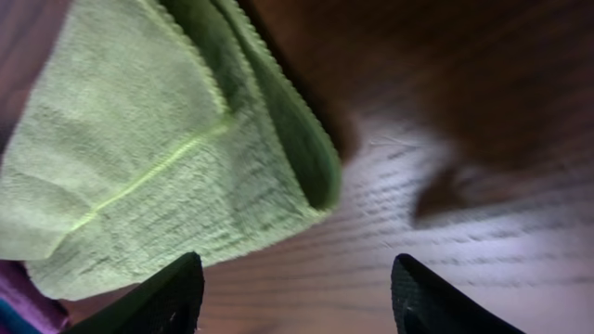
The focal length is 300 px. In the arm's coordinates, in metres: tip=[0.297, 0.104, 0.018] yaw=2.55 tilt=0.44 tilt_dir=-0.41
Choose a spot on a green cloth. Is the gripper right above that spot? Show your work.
Green cloth: pixel (172, 161)
Going straight down, the gripper lands at: (327, 218)
Offset right in the picture ≈ -0.066 m
Offset up in the picture ≈ 0.016 m
Picture right, in the arm's axes = (cos(yaw), sin(yaw)) = (cos(2.55), sin(2.55)) = (-0.830, 0.558)
Picture up, in the arm's axes = (-sin(yaw), cos(yaw)) = (-0.558, -0.830)
Move = offset right × picture right + offset up × picture up = -0.066 × (-0.830, 0.558) + 0.016 × (-0.558, -0.830) = (0.046, -0.050) m
New position = tip + move = (0.297, 0.104) + (0.046, -0.050) = (0.343, 0.054) m
Distance to move = √(0.046² + (-0.050)²) = 0.068 m
Lined up (within 0.02 m)? 0.068 ≥ 0.02, so no
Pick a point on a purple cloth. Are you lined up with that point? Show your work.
Purple cloth: pixel (38, 309)
Going straight down, the gripper lands at: (327, 218)
Offset right in the picture ≈ -0.360 m
Offset up in the picture ≈ -0.261 m
Picture right, in the arm's axes = (cos(yaw), sin(yaw)) = (cos(2.55), sin(2.55)) = (-0.830, 0.558)
Picture up, in the arm's axes = (-sin(yaw), cos(yaw)) = (-0.558, -0.830)
Move = offset right × picture right + offset up × picture up = -0.360 × (-0.830, 0.558) + (-0.261) × (-0.558, -0.830) = (0.444, 0.016) m
New position = tip + move = (0.297, 0.104) + (0.444, 0.016) = (0.741, 0.120) m
Distance to move = √(0.444² + 0.016²) = 0.444 m
Lined up (within 0.02 m)? 0.444 ≥ 0.02, so no
